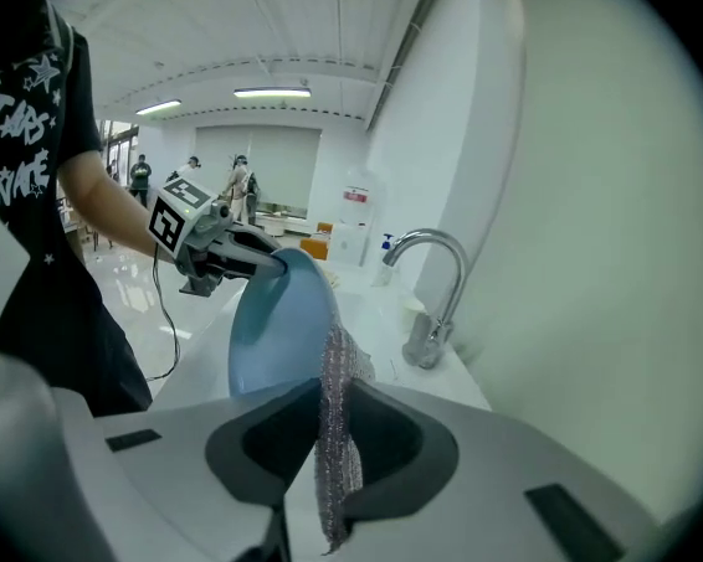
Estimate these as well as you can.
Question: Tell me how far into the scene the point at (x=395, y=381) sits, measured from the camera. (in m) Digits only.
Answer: 0.349

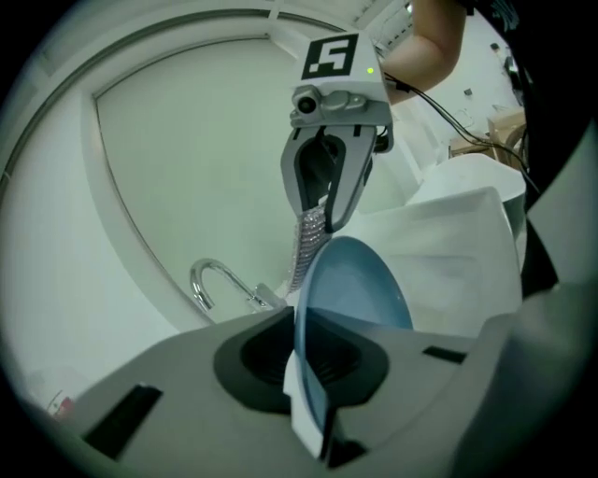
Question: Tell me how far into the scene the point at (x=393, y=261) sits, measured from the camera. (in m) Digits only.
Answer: 0.315

